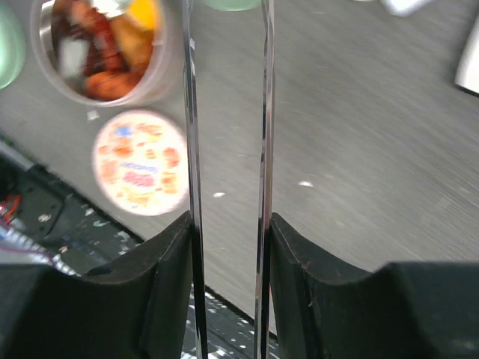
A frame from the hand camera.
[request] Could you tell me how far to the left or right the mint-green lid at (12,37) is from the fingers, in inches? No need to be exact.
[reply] left: 11 inches
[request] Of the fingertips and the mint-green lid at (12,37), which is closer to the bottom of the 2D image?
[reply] the fingertips
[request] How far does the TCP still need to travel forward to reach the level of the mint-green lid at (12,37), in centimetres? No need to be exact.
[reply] 28 centimetres
